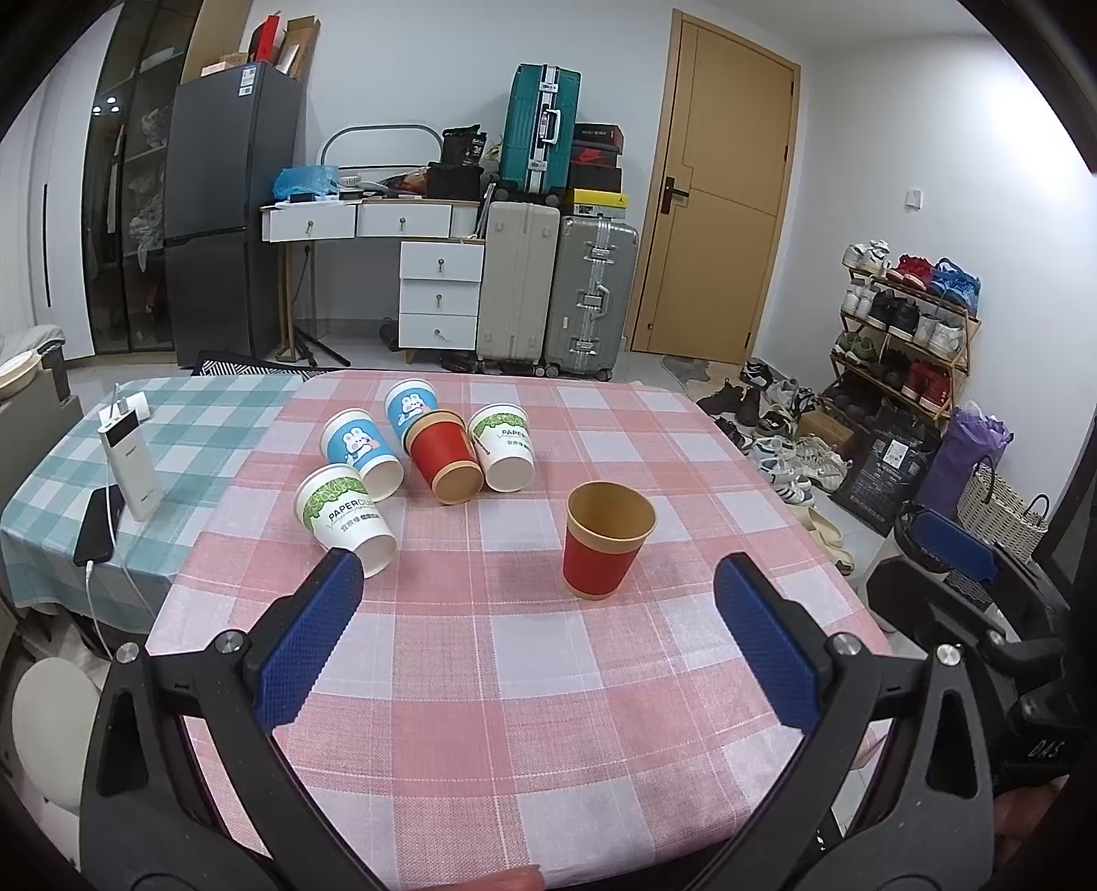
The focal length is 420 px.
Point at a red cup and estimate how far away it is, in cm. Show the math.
Location: (611, 521)
Opposite edges: (566, 538), (642, 544)
Apparent size = sqrt((642 - 566)^2 + (544 - 538)^2) = 76 px
Physical size: about 7.0 cm
Depth = focal length * physical size / apparent size = 420 * 7.0 / 76 = 38.7 cm
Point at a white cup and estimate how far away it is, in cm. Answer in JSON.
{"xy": [333, 506], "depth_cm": 37.7}
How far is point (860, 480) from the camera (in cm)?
148.5
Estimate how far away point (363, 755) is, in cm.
22.9
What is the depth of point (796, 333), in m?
2.699
